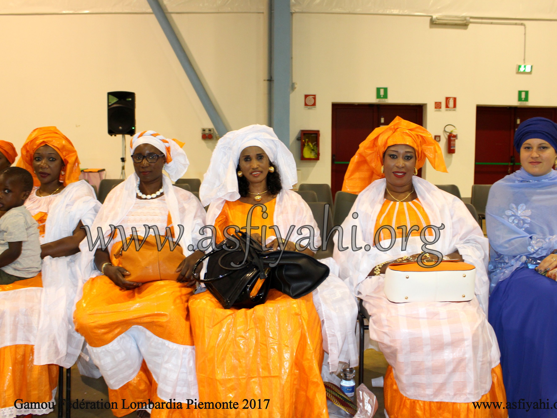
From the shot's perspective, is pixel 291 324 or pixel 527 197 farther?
pixel 527 197

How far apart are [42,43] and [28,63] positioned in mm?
421

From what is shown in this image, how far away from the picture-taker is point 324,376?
7.46ft

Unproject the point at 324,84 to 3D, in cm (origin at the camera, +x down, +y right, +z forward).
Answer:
(-218, 80, 730)

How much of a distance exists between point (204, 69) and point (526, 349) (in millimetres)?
6571

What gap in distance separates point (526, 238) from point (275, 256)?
1.39m

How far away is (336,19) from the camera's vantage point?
7164 millimetres

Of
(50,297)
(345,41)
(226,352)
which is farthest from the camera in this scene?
(345,41)

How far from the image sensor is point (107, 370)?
1.99m

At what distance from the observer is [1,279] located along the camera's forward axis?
228cm

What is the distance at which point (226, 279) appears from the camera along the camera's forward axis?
1.97m

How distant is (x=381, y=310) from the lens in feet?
6.61

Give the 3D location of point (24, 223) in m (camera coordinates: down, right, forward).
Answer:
(0.08, -1.37, 2.23)

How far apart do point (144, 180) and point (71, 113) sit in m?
5.62

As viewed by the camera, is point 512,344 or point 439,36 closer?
point 512,344

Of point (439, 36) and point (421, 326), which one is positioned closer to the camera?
point (421, 326)

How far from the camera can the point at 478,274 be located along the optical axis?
2.18 metres

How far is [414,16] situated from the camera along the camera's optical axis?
23.7ft

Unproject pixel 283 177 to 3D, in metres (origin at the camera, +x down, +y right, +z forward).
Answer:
(-0.19, 0.03, 2.57)

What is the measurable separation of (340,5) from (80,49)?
4.49 meters

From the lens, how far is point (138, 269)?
2.13 metres

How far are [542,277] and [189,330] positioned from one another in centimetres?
179

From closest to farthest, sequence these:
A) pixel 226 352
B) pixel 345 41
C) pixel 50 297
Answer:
1. pixel 226 352
2. pixel 50 297
3. pixel 345 41
